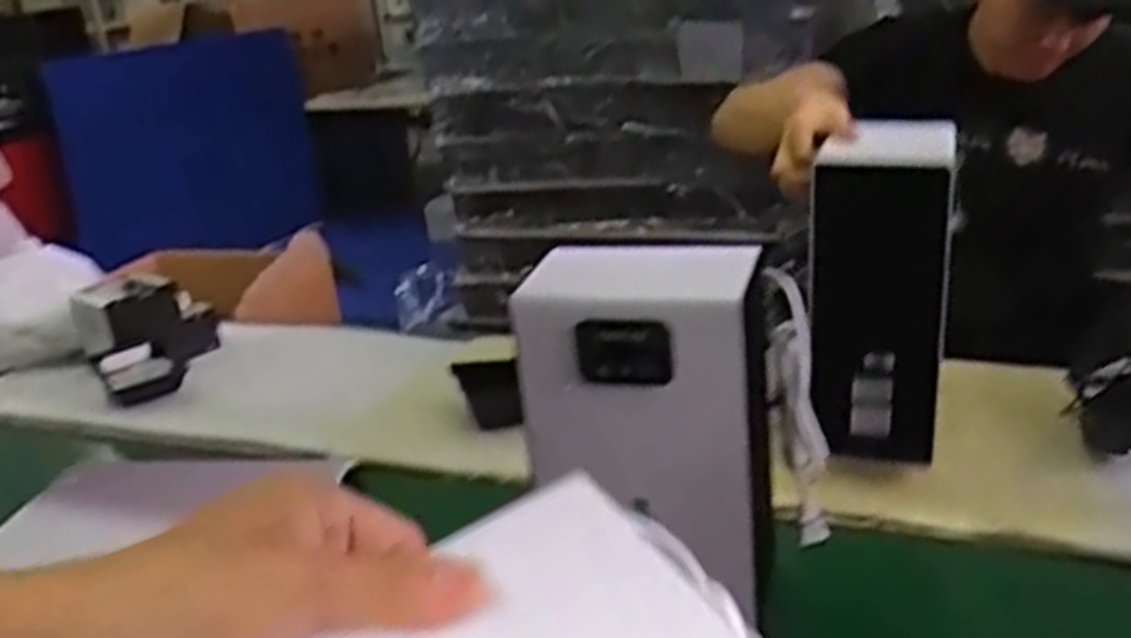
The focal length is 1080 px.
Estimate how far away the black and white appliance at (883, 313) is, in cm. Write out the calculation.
Opposite edges: (889, 120), (863, 460)
Real size ≈ 39.1 cm
Size in pixels = √((889 − 863)² + (460 − 120)²) = 341 px
Distance = focal length × real size ÷ size in pixels = 1080 × 39.1 ÷ 341 = 123.8 cm
